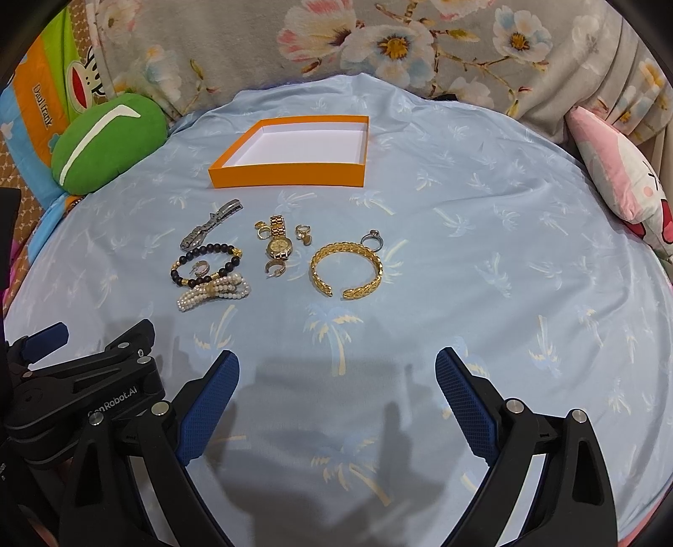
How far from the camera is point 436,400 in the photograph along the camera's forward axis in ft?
0.48

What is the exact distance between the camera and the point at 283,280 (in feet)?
0.70

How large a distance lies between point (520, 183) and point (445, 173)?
0.14m

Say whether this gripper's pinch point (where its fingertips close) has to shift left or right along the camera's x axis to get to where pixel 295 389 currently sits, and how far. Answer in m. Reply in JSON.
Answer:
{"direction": "left", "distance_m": 0.029}

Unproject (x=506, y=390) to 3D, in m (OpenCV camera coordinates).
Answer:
(0.120, 0.076, 0.146)

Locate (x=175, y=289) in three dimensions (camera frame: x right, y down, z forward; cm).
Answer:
(-15.2, 0.6, 20.9)

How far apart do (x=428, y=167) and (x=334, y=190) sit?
0.15 m

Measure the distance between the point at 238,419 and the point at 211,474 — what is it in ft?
0.15

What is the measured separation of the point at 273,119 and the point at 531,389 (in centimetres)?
53.8

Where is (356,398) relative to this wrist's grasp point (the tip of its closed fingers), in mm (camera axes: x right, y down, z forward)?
(10, 36, 23)

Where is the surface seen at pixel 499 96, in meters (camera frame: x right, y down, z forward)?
(0.405, -0.467, 0.430)

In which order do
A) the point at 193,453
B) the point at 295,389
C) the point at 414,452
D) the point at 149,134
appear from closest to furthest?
the point at 193,453, the point at 414,452, the point at 295,389, the point at 149,134

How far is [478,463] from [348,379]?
0.11 meters

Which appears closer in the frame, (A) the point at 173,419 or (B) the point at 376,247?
(A) the point at 173,419

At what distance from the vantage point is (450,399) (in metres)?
0.10

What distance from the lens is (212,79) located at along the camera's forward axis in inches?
17.40

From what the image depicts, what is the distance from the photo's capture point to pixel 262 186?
12.14 inches

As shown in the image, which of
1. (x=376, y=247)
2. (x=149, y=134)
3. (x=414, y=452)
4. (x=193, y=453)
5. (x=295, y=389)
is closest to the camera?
(x=193, y=453)

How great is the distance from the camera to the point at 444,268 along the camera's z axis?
21.7 centimetres

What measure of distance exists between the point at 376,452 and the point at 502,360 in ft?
0.37

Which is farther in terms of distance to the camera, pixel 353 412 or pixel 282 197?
pixel 282 197

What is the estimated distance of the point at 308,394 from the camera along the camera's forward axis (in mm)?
154

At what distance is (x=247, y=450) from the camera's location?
0.424ft

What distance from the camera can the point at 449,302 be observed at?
0.638ft

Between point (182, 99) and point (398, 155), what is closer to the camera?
point (398, 155)

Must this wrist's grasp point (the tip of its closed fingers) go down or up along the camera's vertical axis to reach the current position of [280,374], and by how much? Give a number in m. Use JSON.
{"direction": "down", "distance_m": 0.024}

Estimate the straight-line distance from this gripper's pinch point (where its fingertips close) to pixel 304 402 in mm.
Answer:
49
